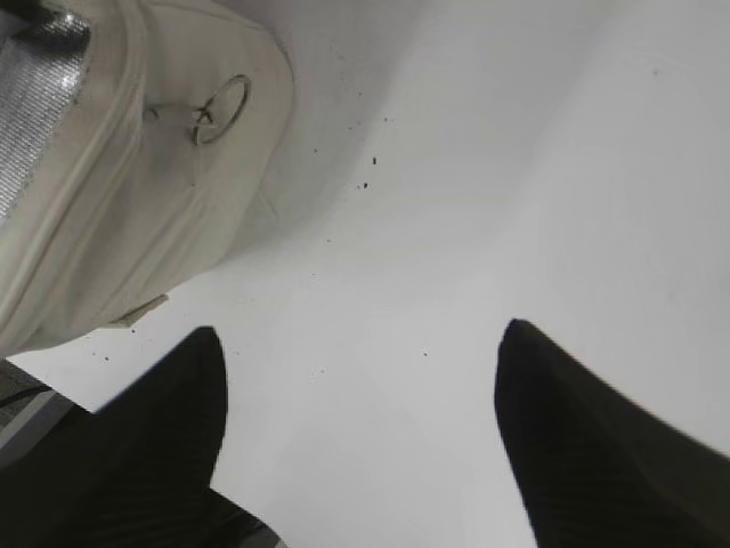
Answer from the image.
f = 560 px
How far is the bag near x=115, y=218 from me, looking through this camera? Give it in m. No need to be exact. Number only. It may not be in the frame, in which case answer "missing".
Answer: 0.18
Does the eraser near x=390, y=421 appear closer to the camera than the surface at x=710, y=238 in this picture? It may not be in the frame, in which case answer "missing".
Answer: missing
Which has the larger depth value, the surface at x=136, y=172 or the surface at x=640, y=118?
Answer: surface at x=640, y=118
